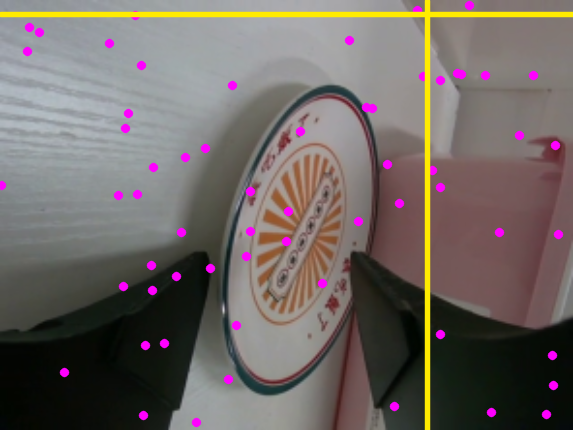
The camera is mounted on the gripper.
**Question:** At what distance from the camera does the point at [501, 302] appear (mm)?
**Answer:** About 247mm

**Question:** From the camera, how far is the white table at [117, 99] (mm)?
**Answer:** About 106mm

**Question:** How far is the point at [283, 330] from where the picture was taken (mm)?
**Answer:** About 214mm

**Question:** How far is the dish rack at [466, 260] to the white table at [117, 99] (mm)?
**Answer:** About 251mm

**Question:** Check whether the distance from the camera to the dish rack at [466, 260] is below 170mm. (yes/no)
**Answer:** No

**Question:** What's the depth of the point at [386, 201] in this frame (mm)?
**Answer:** About 301mm

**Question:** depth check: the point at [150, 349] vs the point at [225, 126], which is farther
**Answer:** The point at [225, 126]

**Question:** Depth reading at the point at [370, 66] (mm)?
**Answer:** About 265mm

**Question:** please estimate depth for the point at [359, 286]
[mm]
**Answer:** About 122mm

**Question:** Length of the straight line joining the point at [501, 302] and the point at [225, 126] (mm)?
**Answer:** About 226mm

